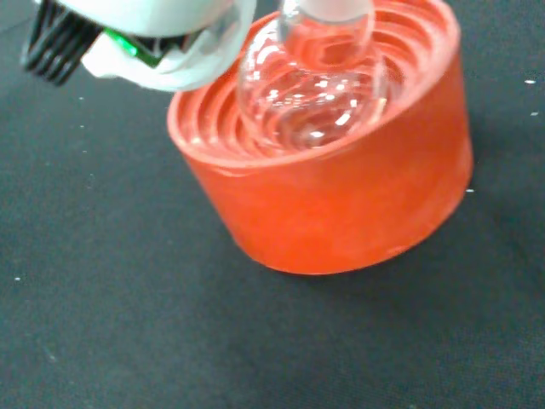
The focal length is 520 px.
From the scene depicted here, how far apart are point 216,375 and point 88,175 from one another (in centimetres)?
14.2

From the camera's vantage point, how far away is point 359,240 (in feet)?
0.513

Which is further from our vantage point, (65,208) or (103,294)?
(65,208)

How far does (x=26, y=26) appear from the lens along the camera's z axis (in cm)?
44.4

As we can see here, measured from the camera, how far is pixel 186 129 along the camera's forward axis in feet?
0.565

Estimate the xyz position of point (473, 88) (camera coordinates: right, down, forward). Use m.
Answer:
(0.078, -0.046, 0.206)

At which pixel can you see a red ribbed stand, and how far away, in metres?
[341, 195], 0.143 metres

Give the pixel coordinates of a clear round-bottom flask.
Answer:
(312, 89)

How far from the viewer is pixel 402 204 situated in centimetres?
15.2

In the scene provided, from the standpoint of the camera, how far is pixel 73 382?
6.96 inches

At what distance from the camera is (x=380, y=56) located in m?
0.168

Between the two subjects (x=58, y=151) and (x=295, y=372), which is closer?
(x=295, y=372)

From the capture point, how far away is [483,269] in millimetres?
153

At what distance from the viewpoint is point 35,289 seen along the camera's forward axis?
21.6 cm

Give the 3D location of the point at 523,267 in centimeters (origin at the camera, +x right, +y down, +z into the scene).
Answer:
(7.0, 1.8, 14.9)

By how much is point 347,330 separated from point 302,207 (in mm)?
40

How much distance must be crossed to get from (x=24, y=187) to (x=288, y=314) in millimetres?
177

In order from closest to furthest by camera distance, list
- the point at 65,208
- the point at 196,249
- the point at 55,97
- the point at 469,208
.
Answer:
the point at 469,208, the point at 196,249, the point at 65,208, the point at 55,97
